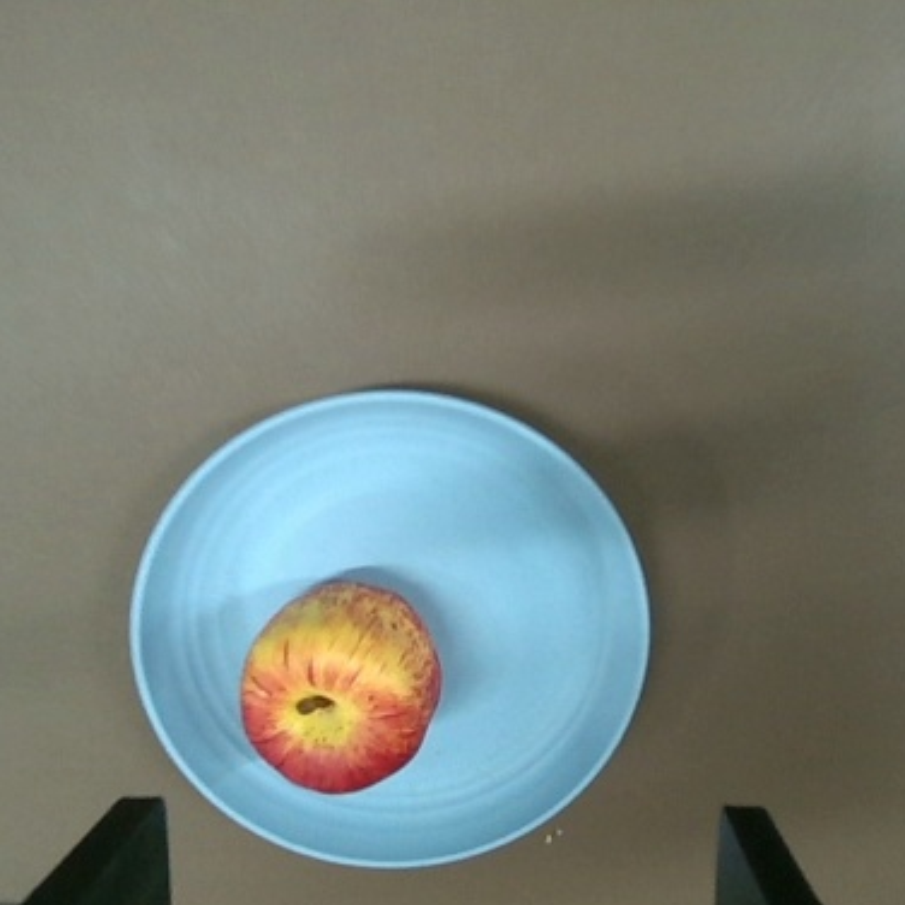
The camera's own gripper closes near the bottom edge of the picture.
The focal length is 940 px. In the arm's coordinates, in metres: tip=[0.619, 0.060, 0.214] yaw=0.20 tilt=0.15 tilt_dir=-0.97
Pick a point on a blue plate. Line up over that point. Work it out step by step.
Blue plate: at (424, 497)
Going straight down, the gripper lands at: (444, 545)
Offset right in the picture ≈ -0.007 m
Offset up in the picture ≈ 0.020 m
Picture right, in the arm's axes = (cos(yaw), sin(yaw)) = (cos(0.20), sin(0.20)) = (0.980, 0.199)
Picture up, in the arm's axes = (-sin(yaw), cos(yaw)) = (-0.199, 0.980)
Move = offset right · picture right + offset up · picture up = -0.007 · (0.980, 0.199) + 0.020 · (-0.199, 0.980) = (-0.011, 0.018) m
Target = tip + move = (0.619, 0.060) + (-0.011, 0.018) = (0.608, 0.078) m
Length of the move = √((-0.011)² + 0.018²) = 0.021 m
Lined up before moving (within 0.02 m)? 0.021 ≥ 0.02, so no
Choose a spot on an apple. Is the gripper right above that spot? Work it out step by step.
Apple: at (342, 667)
Going straight down, the gripper lands at: (444, 545)
Offset right in the picture ≈ -0.036 m
Offset up in the picture ≈ -0.027 m
Picture right, in the arm's axes = (cos(yaw), sin(yaw)) = (cos(0.20), sin(0.20)) = (0.980, 0.199)
Picture up, in the arm's axes = (-sin(yaw), cos(yaw)) = (-0.199, 0.980)
Move = offset right · picture right + offset up · picture up = -0.036 · (0.980, 0.199) + (-0.027) · (-0.199, 0.980) = (-0.030, -0.034) m
Target = tip + move = (0.619, 0.060) + (-0.030, -0.034) = (0.589, 0.026) m
Length of the move = √((-0.030)² + (-0.034)²) = 0.045 m
Lined up (within 0.02 m)? 0.045 ≥ 0.02, so no
